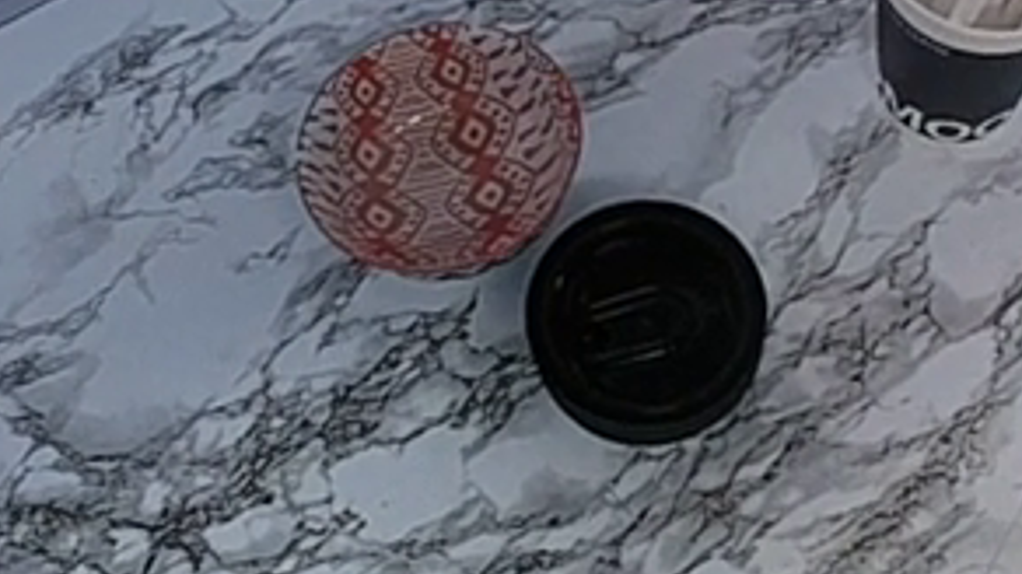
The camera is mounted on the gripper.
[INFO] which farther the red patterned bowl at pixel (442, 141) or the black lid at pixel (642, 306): The red patterned bowl.
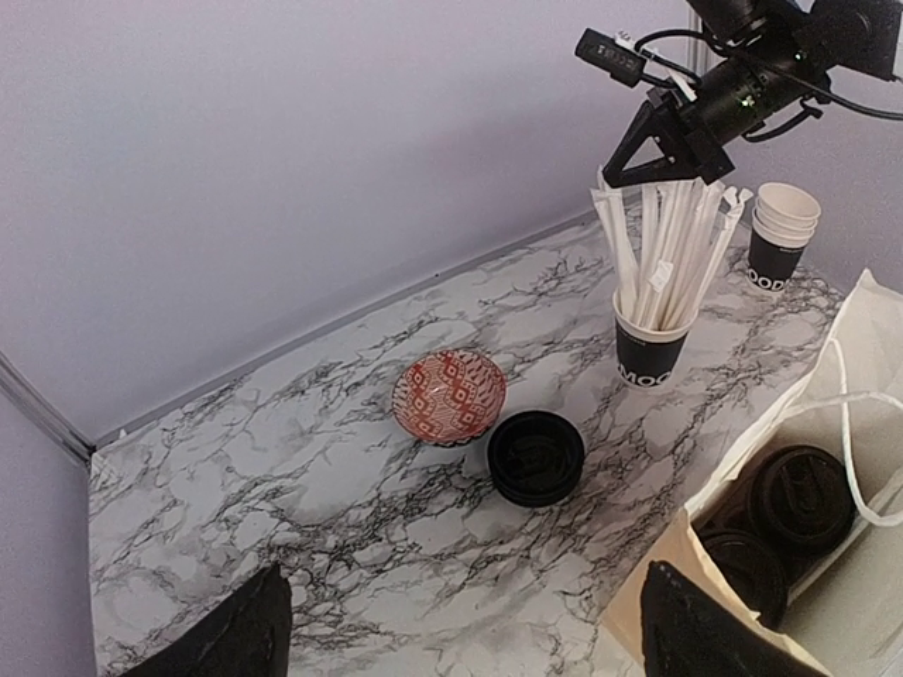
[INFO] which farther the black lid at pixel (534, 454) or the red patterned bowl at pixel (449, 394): The red patterned bowl.
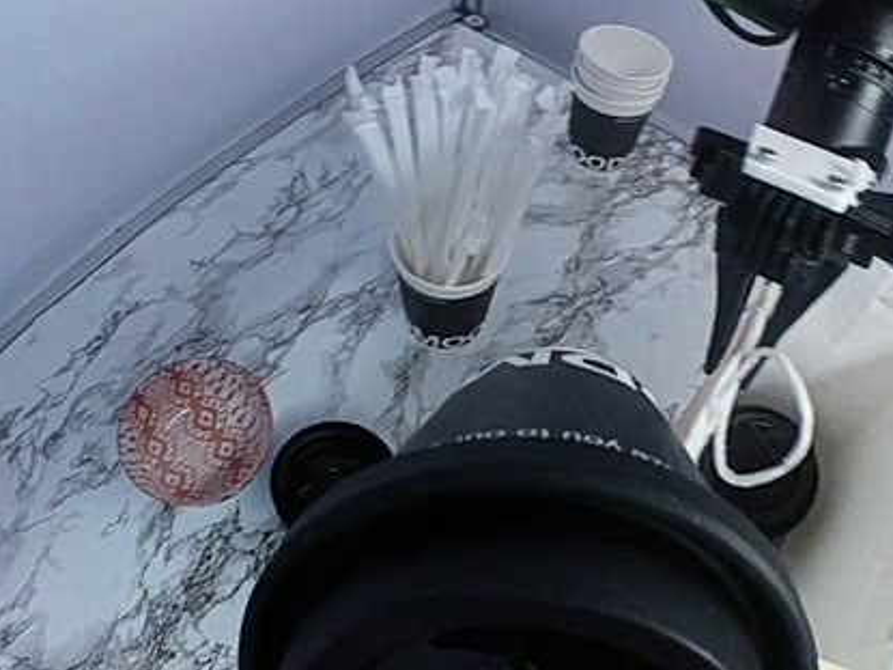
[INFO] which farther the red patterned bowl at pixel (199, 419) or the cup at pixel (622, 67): The cup.
